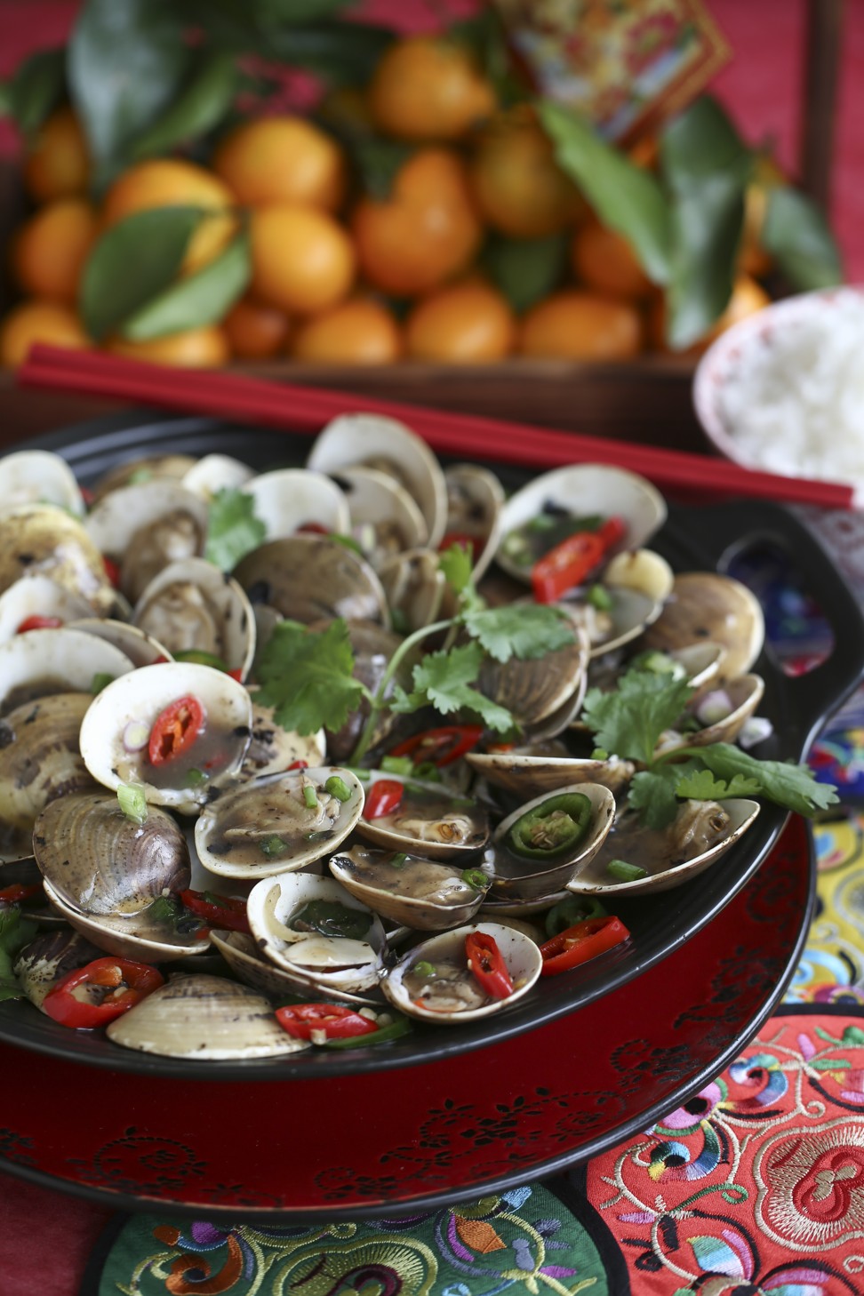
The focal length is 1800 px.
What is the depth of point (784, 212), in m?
0.593
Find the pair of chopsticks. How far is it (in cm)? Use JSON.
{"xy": [427, 423], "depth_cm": 51.0}
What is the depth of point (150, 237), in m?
0.562
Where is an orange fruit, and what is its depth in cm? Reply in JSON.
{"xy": [419, 226], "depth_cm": 57.7}
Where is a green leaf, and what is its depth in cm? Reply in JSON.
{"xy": [702, 215], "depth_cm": 57.8}
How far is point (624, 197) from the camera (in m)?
0.561
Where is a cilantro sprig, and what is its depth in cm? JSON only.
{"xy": [434, 678], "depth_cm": 40.9}
